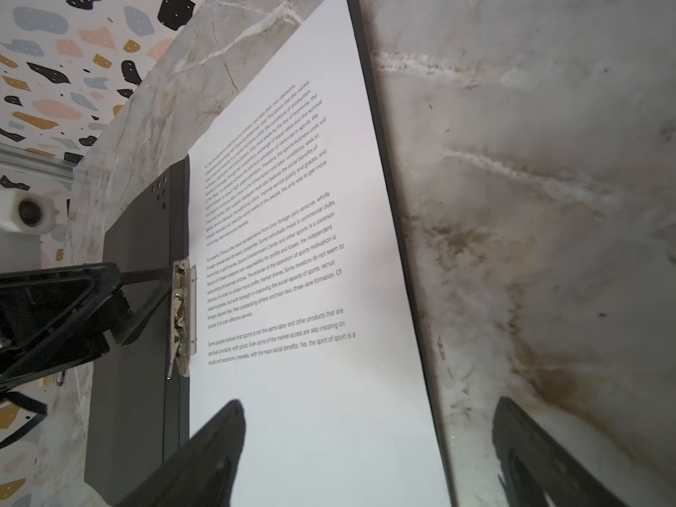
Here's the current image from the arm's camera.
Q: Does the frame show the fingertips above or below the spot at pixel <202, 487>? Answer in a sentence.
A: The fingertips appear above the spot at pixel <202, 487> in the frame.
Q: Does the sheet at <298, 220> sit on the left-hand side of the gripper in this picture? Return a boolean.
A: True
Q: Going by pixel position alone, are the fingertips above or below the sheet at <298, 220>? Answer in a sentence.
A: In the picture, the fingertips are below the sheet at <298, 220>.
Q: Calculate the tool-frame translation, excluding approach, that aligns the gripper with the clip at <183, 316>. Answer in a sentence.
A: The sideways and vertical offset from the gripper's axis to the clip at <183, 316> is 16.0 centimetres to the left and 7.2 centimetres down.
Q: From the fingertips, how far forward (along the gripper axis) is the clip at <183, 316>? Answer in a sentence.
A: Only counting the approach direction, the clip at <183, 316> is forward of the fingertip plane by 13.7 centimetres.
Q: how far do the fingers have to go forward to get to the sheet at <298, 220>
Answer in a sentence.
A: The sheet at <298, 220> lies ahead of the gripper tips, along the gripper axis, by 11.2 centimetres.
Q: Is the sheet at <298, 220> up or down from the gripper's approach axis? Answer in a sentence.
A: In the tool frame, pointing straight at the sheet at <298, 220> requires the gripper to move up.
